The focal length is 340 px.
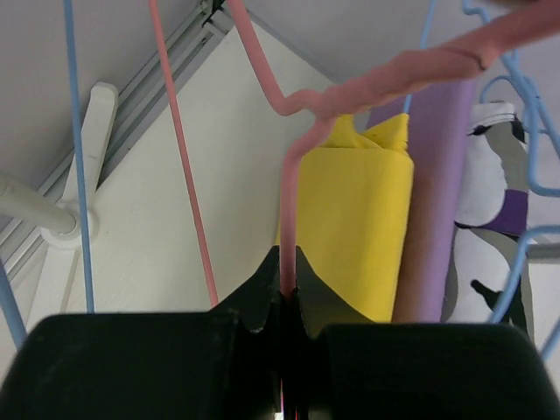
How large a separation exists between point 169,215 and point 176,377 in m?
0.449

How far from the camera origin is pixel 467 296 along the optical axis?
27.9 centimetres

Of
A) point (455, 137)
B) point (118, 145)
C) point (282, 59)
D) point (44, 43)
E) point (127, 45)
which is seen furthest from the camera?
point (282, 59)

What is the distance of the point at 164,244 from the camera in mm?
449

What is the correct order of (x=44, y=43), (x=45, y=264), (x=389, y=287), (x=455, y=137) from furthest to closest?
(x=45, y=264) > (x=44, y=43) > (x=455, y=137) > (x=389, y=287)

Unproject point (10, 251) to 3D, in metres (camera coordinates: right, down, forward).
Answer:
(-0.337, 0.051, 0.416)

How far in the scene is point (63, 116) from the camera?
41.2 cm

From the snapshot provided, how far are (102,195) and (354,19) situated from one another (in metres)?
0.403

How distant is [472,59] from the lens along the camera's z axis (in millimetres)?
79

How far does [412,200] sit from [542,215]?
46.2 centimetres

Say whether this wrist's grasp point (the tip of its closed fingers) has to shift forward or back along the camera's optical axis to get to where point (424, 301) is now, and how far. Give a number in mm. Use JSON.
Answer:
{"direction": "forward", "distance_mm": 115}

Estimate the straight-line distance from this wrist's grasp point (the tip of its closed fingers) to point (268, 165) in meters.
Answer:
0.364

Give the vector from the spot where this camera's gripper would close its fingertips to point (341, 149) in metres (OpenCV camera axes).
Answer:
(0.050, -0.074, 0.157)

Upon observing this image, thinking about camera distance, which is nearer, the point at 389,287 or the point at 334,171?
the point at 389,287

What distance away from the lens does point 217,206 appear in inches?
18.64

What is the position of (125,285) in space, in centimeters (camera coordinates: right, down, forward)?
(-20.1, 9.5, 43.0)

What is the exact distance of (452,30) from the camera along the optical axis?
0.383 m

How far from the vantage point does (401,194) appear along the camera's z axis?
25.5 cm

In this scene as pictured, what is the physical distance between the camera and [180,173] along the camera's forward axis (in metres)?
0.469

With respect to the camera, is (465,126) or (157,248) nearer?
(465,126)

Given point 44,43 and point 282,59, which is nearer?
point 44,43

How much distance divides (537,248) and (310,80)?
1.268 ft

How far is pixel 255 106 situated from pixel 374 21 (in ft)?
0.646

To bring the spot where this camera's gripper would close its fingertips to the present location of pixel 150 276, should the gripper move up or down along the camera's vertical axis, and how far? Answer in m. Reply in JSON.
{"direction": "down", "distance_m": 0.065}

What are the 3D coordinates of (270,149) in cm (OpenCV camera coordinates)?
(-2.0, -9.1, 50.7)

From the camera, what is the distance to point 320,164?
1.076 feet

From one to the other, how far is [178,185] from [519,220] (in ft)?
1.276
